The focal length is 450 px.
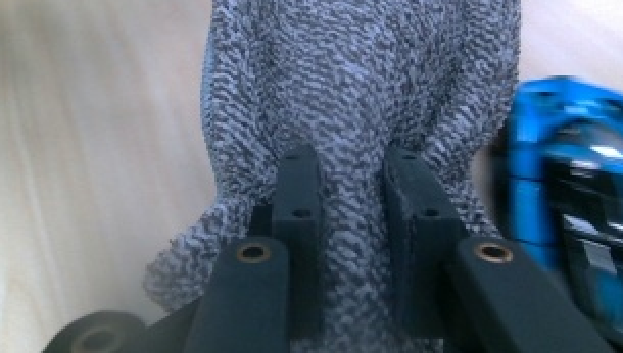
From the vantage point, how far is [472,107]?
100mm

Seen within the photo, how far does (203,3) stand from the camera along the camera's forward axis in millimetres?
258

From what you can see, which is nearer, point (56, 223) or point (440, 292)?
point (440, 292)

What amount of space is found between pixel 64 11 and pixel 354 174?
0.824 feet

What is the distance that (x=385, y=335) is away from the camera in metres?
0.08

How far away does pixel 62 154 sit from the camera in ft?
0.67

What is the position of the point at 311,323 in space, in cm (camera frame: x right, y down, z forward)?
(0.0, 2.3, 7.1)

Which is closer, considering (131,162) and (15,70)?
(131,162)

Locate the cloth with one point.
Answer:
(358, 35)

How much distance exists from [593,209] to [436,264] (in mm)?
102

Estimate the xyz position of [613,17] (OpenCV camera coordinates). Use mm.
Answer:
(165, -87, 238)

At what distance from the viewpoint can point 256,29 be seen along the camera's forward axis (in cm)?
10.1

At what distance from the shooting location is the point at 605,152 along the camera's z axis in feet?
0.54

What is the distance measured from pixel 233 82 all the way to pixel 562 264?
0.12 metres

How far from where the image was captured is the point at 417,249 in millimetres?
70

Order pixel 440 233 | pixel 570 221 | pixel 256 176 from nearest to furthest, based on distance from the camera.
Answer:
pixel 440 233 < pixel 256 176 < pixel 570 221

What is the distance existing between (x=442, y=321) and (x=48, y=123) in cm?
21.2

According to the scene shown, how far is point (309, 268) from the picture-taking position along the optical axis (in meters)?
0.07
